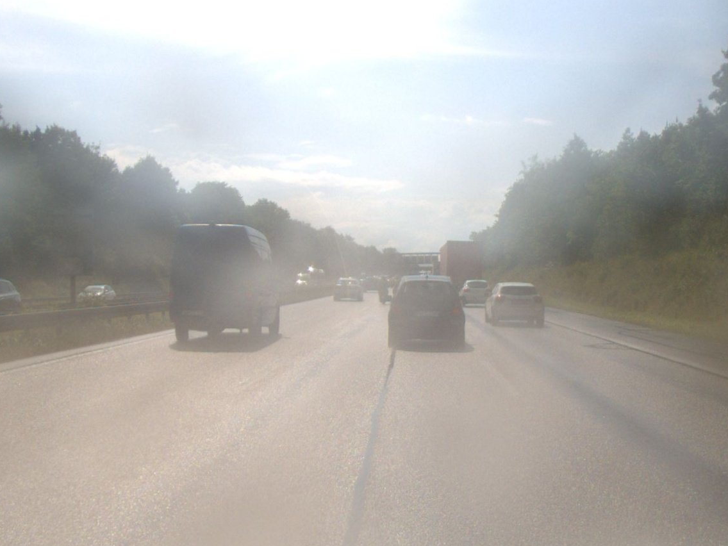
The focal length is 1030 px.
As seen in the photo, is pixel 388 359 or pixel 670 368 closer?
pixel 670 368

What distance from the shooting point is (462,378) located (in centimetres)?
1583

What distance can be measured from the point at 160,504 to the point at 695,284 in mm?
41592

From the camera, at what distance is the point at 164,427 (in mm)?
10589

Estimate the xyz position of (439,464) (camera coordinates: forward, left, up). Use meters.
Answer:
(8.38, -0.61, -1.49)

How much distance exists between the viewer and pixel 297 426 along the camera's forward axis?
10679mm

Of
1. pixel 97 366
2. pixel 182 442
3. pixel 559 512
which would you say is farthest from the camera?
pixel 97 366

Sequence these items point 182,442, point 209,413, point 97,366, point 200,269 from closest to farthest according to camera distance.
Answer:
point 182,442
point 209,413
point 97,366
point 200,269

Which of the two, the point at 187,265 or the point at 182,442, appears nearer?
the point at 182,442

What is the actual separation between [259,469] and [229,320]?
1486 centimetres

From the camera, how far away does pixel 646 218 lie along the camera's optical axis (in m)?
63.7

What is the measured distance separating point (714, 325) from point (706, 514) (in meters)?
27.6

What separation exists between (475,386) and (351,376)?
2301 millimetres

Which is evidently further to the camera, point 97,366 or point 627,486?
point 97,366

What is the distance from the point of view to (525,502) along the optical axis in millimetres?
7100

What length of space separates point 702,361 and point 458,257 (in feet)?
179

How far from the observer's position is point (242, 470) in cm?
826

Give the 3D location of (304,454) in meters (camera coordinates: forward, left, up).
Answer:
(9.00, 0.52, -1.50)

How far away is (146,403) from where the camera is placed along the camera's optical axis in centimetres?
1272

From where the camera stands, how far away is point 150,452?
903 cm

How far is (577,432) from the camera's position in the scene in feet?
33.5

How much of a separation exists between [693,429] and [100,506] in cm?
607

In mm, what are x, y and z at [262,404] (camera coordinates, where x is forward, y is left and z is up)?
(12530, 1211, -1501)
